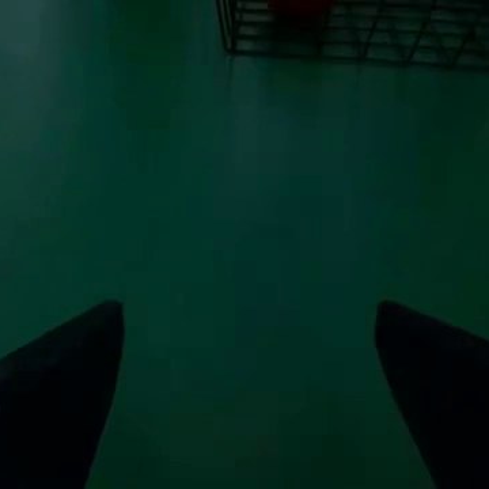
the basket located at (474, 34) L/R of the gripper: Right.
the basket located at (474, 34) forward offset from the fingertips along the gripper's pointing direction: 273 mm.
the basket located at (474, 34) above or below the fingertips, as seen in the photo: Above.
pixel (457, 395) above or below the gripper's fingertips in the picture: Below.
